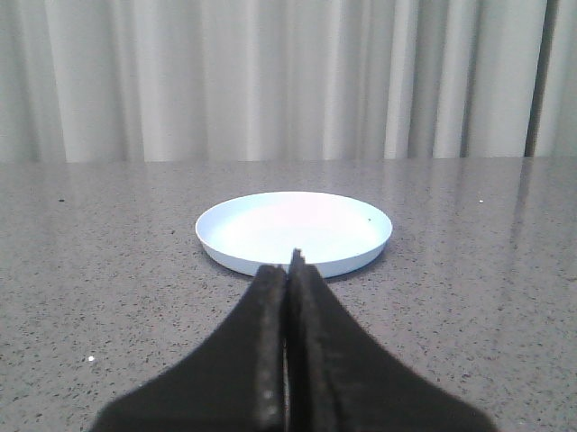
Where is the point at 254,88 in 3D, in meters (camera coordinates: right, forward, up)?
(-0.056, 0.721, 0.175)

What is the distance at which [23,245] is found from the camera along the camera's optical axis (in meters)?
0.427

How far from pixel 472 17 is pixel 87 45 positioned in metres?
0.619

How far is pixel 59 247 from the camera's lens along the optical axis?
420 millimetres

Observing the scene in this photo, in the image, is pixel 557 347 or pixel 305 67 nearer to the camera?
pixel 557 347

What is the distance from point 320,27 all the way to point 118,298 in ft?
1.780

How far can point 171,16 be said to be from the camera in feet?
2.270

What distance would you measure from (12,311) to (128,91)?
0.498 m

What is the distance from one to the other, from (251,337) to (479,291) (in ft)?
0.993

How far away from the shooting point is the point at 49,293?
340mm

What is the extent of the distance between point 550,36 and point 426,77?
20.6 cm

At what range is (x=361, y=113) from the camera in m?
0.766

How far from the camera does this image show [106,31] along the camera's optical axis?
71.3cm

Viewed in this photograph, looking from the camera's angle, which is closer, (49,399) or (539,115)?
(49,399)

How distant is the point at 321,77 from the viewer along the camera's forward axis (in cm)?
73.1

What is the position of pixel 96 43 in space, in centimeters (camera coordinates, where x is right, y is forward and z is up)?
(-30.6, 70.9, 24.3)

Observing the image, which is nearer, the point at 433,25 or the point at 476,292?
the point at 476,292

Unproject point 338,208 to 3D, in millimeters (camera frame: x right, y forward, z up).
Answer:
(55, 490, -14)

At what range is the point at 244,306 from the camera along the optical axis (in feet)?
0.309

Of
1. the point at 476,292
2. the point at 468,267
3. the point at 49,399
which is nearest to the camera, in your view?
the point at 49,399

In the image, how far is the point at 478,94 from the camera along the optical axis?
0.774 m

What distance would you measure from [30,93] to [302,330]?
2.639 ft

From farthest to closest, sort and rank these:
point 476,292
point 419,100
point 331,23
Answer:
point 419,100
point 331,23
point 476,292
